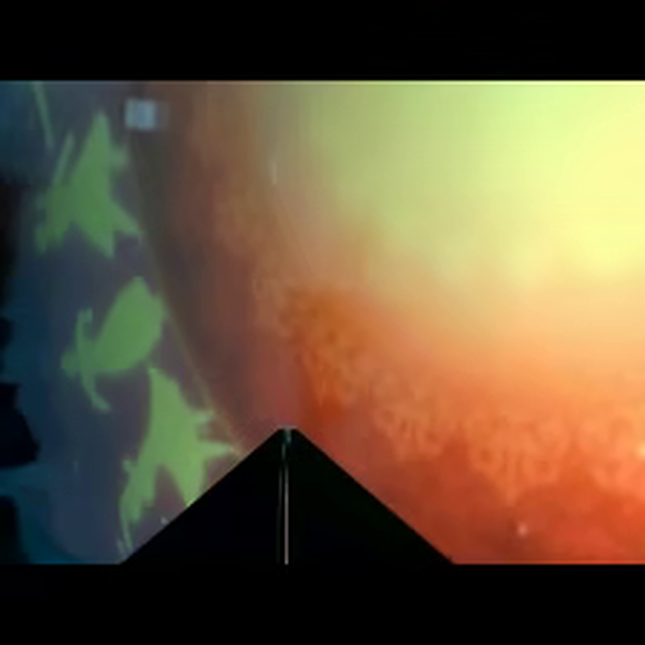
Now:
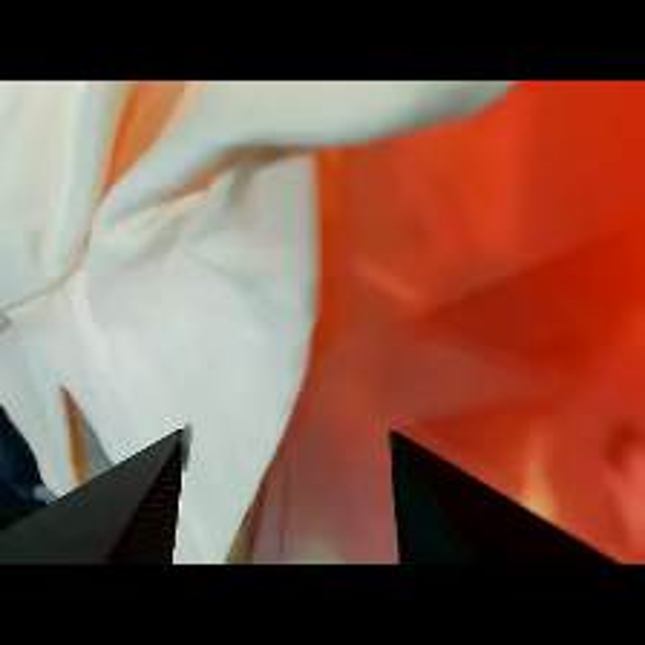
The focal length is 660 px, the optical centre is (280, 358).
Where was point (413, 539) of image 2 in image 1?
on the gripper
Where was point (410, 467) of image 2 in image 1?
on the gripper
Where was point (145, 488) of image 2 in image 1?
on the gripper
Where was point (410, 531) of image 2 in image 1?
on the gripper
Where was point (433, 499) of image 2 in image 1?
on the gripper
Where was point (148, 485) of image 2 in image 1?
on the gripper
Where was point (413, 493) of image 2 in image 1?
on the gripper
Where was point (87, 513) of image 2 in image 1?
on the gripper
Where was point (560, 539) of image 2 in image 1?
on the gripper
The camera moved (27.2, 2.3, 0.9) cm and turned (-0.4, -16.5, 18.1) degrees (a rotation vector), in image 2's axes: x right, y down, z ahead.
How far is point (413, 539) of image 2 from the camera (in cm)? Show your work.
In image 1: it moves with the camera, so can't triangulate
Depth: about 17.0 cm
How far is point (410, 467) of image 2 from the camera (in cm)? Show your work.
In image 1: it moves with the camera, so can't triangulate
Depth: about 16.3 cm
